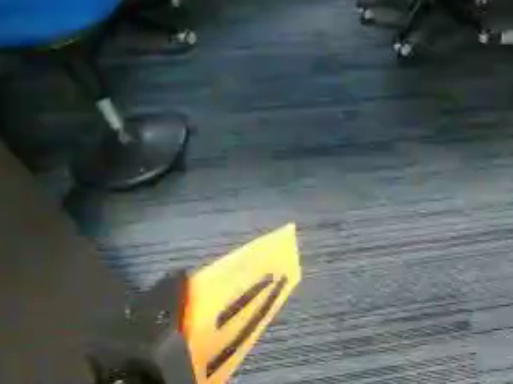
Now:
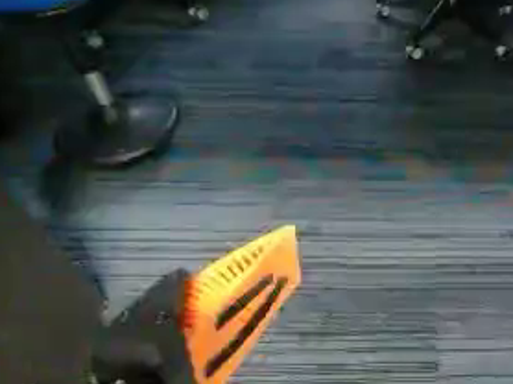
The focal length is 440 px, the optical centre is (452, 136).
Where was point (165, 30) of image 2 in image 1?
[158, 57]
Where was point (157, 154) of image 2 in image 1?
[172, 171]
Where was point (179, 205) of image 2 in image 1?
[202, 215]
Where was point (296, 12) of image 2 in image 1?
[281, 25]
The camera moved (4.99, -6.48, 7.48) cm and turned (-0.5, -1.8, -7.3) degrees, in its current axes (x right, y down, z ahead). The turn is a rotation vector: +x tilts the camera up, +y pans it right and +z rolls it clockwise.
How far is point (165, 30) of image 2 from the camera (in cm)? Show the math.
Match in image 1: (158, 57)
Lens distortion: small
Corrected for the turn = (158, 57) rotated by (0.5, 1.8, 7.3) degrees = (189, 19)
Disparity in x = 189 - 165 = 24 px
Pixels from centre = 189 - 452 = -263 px
Depth = (focal length * move right - pixels from centre * move ahead) / disparity = (440 * 4.99 - (-263) * 7.48) / 24 = (2195.6 - (-1967.24)) / 24 = 4162.84 / 24 = 173.5 cm
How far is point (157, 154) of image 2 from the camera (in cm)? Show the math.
Match in image 1: (172, 171)
Lens distortion: small
Corrected for the turn = (172, 171) rotated by (0.5, 1.8, 7.3) degrees = (189, 132)
Disparity in x = 189 - 157 = 32 px
Pixels from centre = 189 - 452 = -263 px
Depth = (focal length * move right - pixels from centre * move ahead) / disparity = (440 * 4.99 - (-263) * 7.48) / 32 = (2195.6 - (-1967.24)) / 32 = 4162.84 / 32 = 130.1 cm
